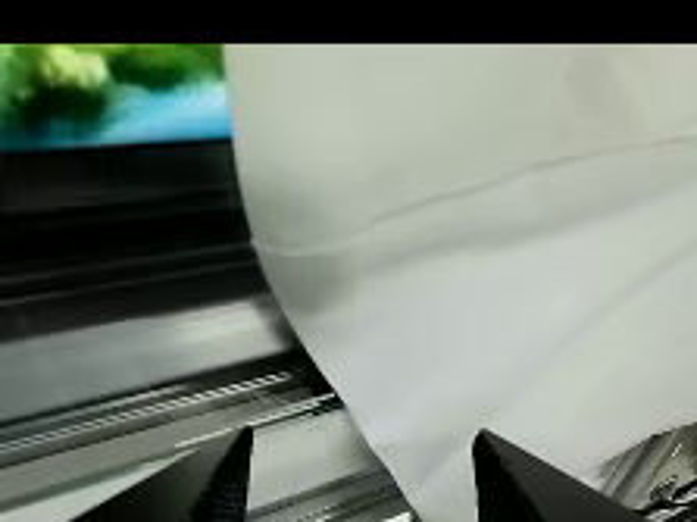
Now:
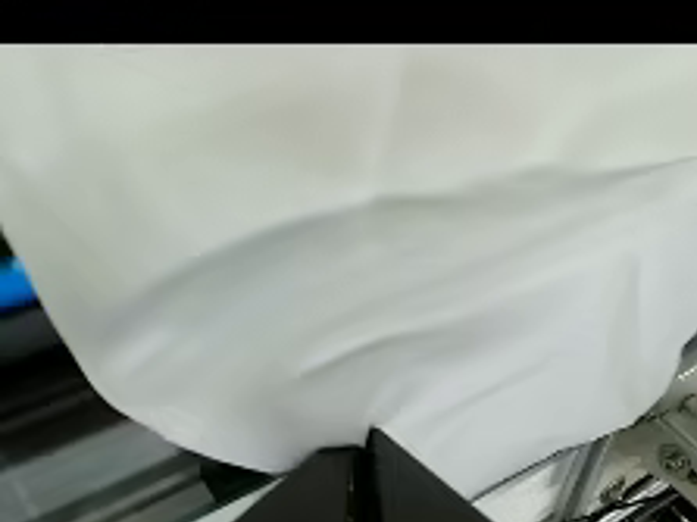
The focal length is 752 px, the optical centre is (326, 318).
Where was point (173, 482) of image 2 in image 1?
[273, 388]
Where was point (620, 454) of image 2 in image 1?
[678, 454]
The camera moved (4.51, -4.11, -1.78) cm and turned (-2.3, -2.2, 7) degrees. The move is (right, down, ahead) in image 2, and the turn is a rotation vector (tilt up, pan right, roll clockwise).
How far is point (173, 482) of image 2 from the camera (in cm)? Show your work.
In image 1: (273, 388)
Lens distortion: small
Without the rotation = (273, 388) rotated by (2.3, 2.2, -7) degrees = (309, 362)
Shift in x = 309 - 173 = 136 px
Pixels from centre = 309 - 326 = -17 px
Depth = (focal length * move right - pixels from centre * move ahead) / shift = (752 * 4.51 - (-17) * (-1.78)) / 136 = (3391.52 - 30.26) / 136 = 3361.26 / 136 = 24.7 cm
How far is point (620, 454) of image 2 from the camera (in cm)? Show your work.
In image 1: (678, 454)
Lens distortion: small
Without the rotation = (678, 454) rotated by (2.3, 2.2, -7) degrees = (724, 379)
Shift in x = 724 - 620 = 104 px
Pixels from centre = 724 - 326 = 398 px
Depth = (focal length * move right - pixels from centre * move ahead) / shift = (752 * 4.51 - 398 * (-1.78)) / 104 = (3391.52 - (-708.44)) / 104 = 4099.96 / 104 = 39.4 cm
